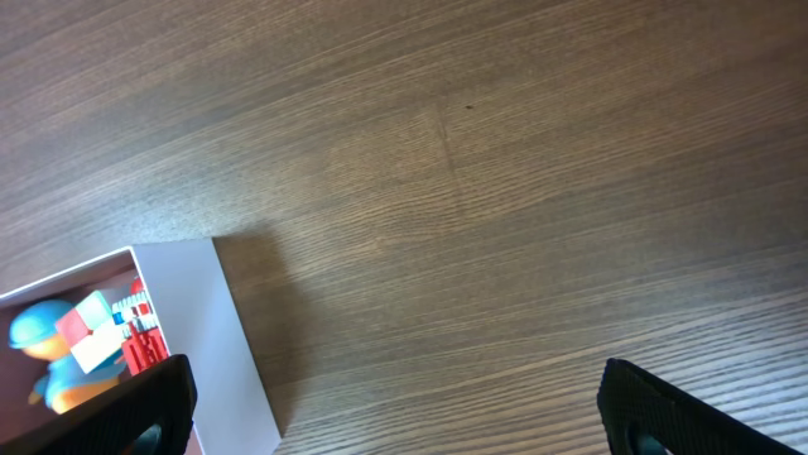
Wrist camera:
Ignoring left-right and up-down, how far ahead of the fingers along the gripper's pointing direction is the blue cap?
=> That'd be 0.192 m.
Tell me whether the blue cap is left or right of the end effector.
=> For the blue cap, it's left.
